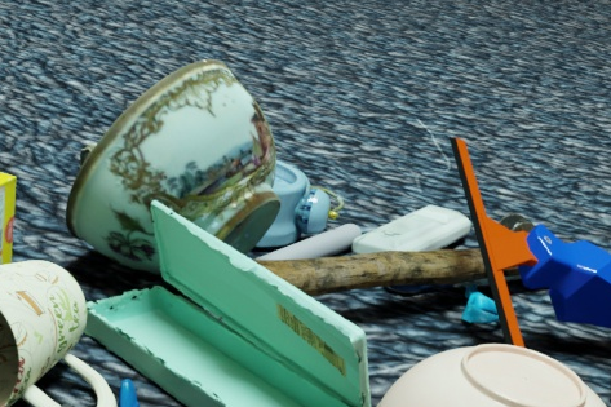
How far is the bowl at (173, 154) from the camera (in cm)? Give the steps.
Endpoints: (67, 206), (279, 206)
Real size ~ 14.6 cm
Size in the image = 279 - 67 = 212 px
Focal length ~ 1190 px
Depth = focal length * real size / size in the image = 1190 * 14.6 / 212 = 82.0 cm
